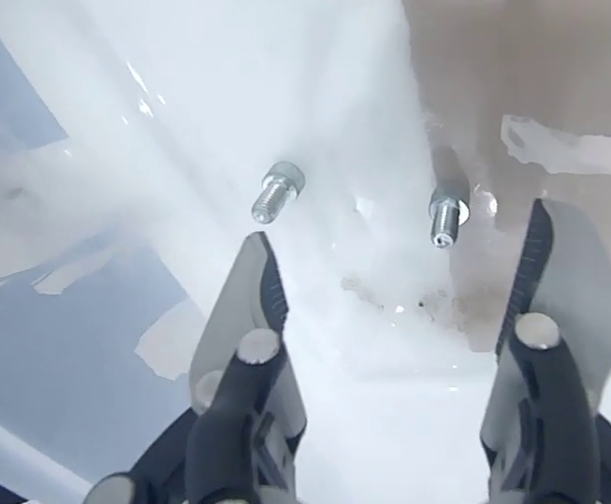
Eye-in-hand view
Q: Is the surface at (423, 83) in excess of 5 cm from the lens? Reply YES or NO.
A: YES.
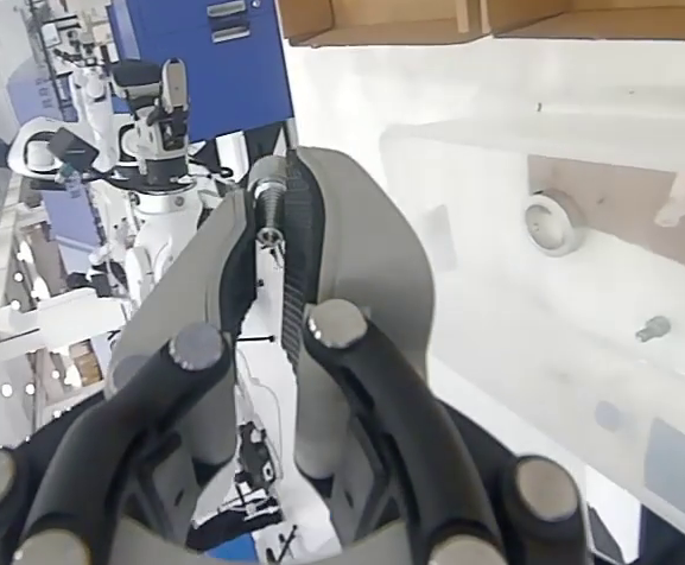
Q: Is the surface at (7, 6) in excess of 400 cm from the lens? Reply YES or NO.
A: YES.
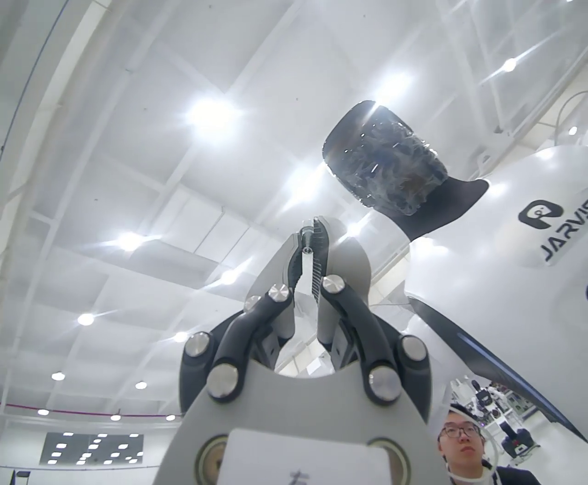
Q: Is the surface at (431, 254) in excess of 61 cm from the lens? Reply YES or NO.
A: NO.
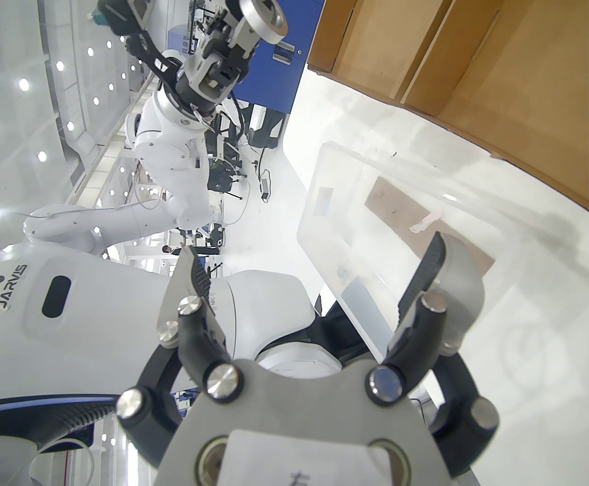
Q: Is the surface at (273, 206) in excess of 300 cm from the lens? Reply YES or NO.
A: NO.
